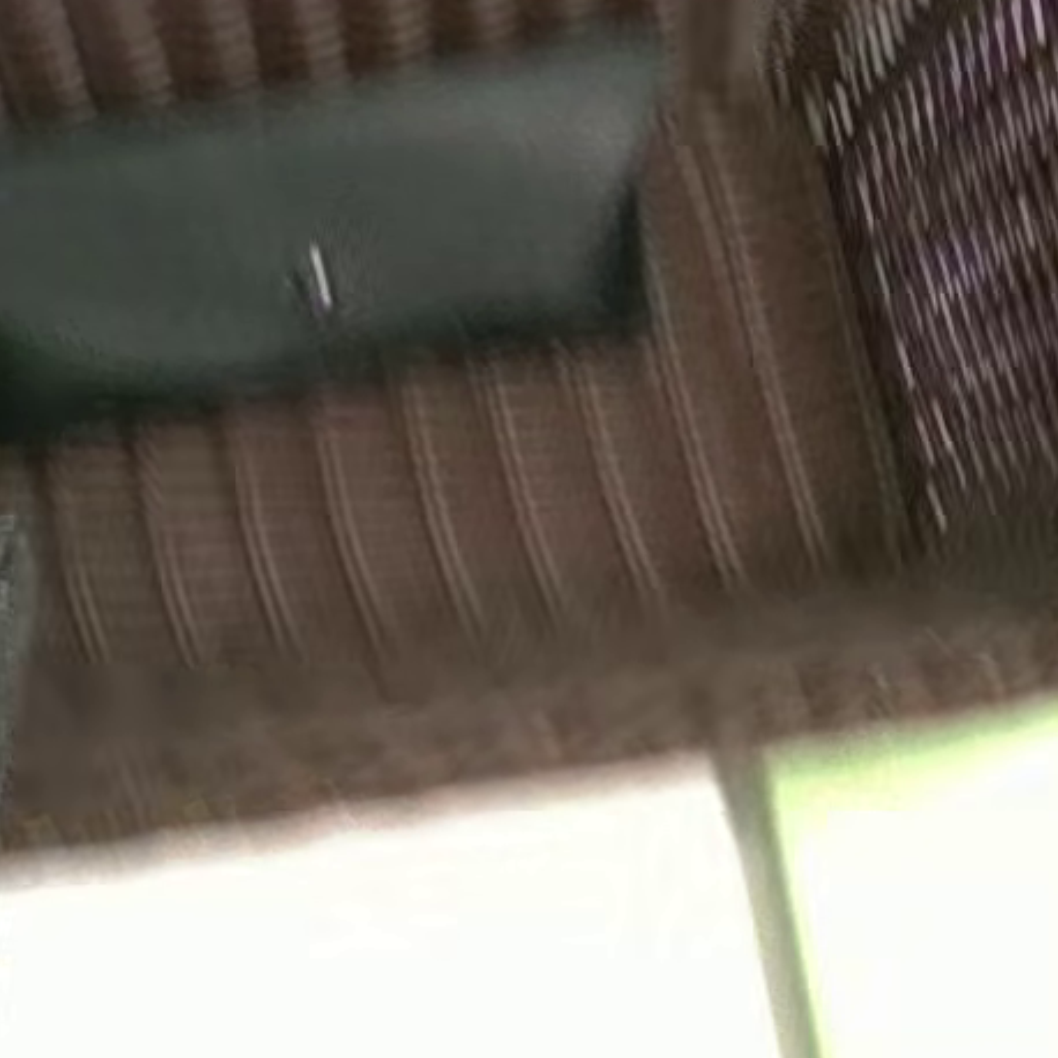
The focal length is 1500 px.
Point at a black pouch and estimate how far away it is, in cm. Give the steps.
Location: (185, 257)
Edges: (259, 102), (301, 383)
Apparent size = √((301 − 259)² + (383 − 102)²) = 284 px
Actual size ≈ 6.0 cm
Depth = focal length × actual size / apparent size = 1500 × 6.0 / 284 = 31.7 cm
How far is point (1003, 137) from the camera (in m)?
0.322
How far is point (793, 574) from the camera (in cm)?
35.5
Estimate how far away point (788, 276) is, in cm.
37.2
